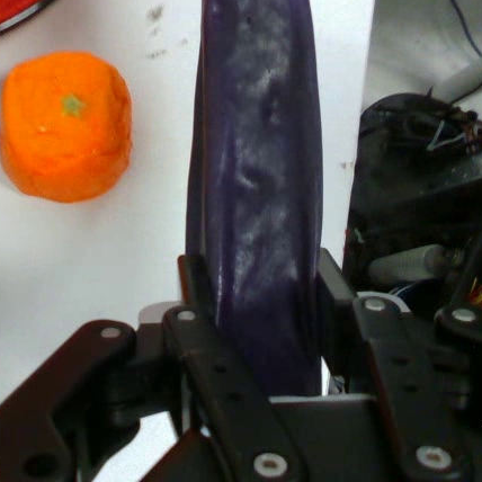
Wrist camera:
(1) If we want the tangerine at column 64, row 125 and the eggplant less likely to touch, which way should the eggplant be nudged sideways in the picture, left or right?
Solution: right
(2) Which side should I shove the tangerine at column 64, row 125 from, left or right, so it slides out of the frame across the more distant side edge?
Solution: left
